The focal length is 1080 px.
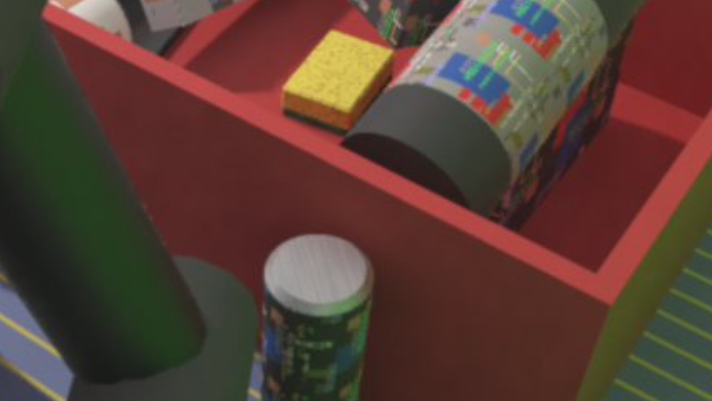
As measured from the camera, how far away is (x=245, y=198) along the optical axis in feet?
1.899

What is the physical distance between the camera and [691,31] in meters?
0.813

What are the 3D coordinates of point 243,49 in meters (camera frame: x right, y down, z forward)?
(-0.089, -0.120, 0.865)

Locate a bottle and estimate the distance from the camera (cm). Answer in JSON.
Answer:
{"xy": [520, 44], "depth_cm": 59.0}

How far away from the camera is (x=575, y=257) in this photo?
72.6cm

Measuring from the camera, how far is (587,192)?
775 millimetres

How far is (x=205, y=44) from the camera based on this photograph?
2.840ft

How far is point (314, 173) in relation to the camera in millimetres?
535

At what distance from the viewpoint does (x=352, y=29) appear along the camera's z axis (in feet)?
2.943

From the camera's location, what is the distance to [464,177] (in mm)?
551

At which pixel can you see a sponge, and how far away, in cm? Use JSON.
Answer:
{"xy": [337, 83], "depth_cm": 80.1}

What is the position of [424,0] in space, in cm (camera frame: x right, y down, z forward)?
(4.2, -12.2, 66.7)
